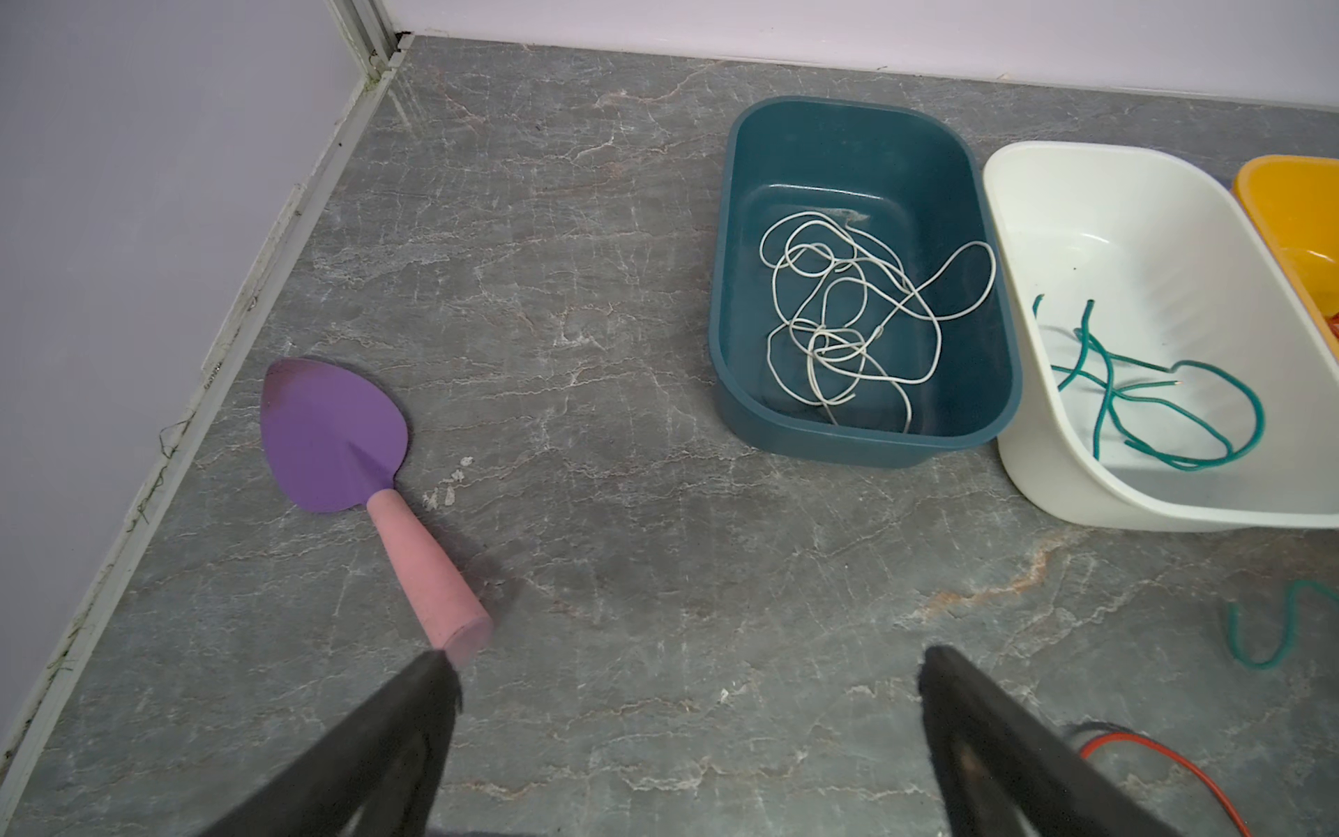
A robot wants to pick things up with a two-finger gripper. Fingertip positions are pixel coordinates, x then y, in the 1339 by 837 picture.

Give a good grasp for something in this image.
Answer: [[395, 603], [466, 537]]

